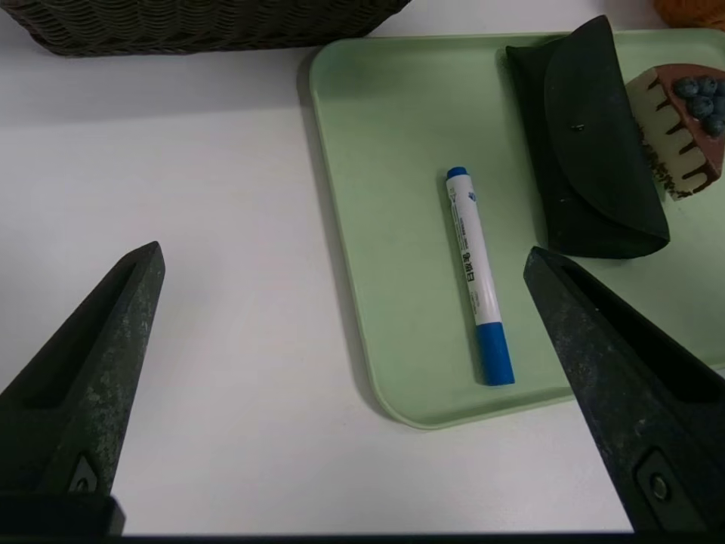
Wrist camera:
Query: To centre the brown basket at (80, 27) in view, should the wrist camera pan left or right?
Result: left
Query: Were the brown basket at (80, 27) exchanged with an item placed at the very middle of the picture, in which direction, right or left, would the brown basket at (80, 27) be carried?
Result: right
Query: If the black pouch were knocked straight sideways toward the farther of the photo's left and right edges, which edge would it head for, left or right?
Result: left
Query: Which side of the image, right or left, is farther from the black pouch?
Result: left
